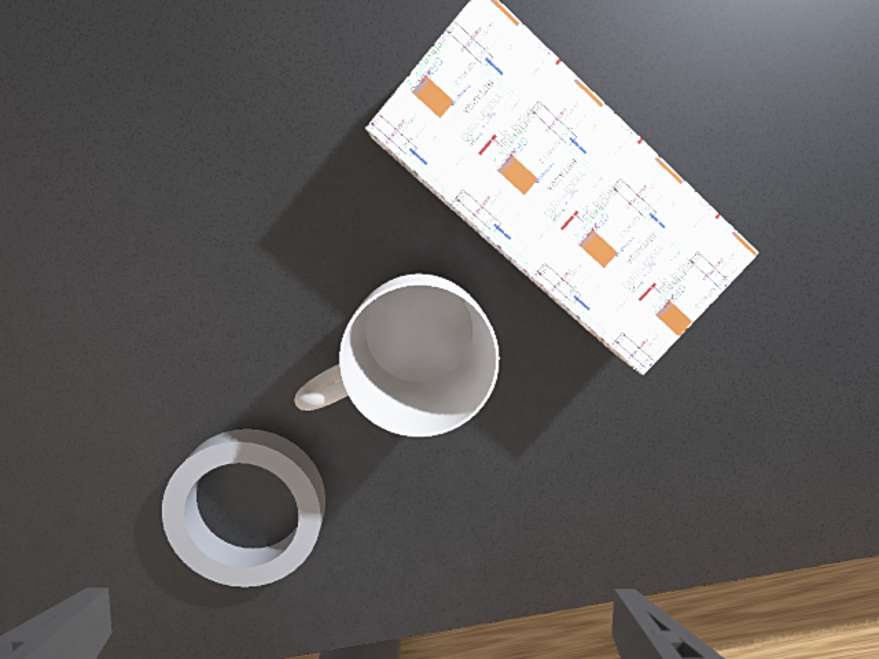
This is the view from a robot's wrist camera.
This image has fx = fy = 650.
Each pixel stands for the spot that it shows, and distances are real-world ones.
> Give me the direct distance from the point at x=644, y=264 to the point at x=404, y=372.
171 millimeters
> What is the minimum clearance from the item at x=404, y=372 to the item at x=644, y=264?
31 millimeters
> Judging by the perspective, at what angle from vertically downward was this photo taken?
12 degrees
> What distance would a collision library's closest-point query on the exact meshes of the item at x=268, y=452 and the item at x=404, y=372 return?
48 millimeters
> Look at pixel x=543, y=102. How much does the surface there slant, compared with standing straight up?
90 degrees
